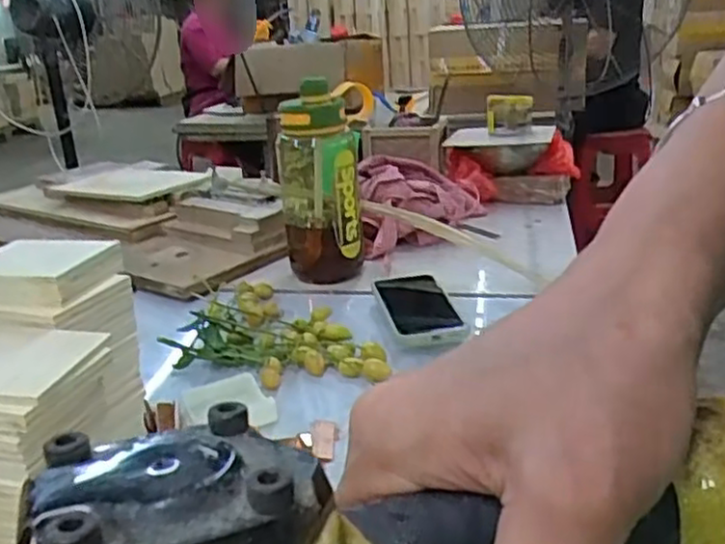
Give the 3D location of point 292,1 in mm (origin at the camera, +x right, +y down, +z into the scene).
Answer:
(-234, -904, 2465)

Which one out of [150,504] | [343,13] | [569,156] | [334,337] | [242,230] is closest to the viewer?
[150,504]

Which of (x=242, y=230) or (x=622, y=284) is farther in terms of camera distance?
(x=242, y=230)

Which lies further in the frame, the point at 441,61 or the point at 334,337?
the point at 441,61

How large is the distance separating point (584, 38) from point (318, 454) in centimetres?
172.7

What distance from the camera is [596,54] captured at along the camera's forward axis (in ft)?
7.044

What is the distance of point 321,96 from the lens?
0.901 meters

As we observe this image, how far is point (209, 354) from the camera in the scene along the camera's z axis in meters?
0.771

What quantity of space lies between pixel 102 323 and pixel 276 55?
1.640 meters

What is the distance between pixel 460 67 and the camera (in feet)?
6.716

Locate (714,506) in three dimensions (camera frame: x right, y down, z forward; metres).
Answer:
(0.082, 0.055, 0.171)

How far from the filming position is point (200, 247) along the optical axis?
107.7 centimetres

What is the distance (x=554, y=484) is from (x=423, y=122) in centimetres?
120.1

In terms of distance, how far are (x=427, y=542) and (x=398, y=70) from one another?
262.6 cm

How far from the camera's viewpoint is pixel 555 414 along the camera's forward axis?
5.95 inches

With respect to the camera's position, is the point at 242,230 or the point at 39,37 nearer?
the point at 242,230

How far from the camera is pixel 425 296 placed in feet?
2.977

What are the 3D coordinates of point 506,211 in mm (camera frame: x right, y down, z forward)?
(236, -99, 1210)

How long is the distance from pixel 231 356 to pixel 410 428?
61.6 centimetres

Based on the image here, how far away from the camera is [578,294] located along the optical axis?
176mm

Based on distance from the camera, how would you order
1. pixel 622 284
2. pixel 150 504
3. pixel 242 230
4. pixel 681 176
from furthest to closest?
pixel 242 230, pixel 681 176, pixel 622 284, pixel 150 504

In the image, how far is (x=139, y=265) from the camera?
100.7 cm

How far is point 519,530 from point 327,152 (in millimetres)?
800
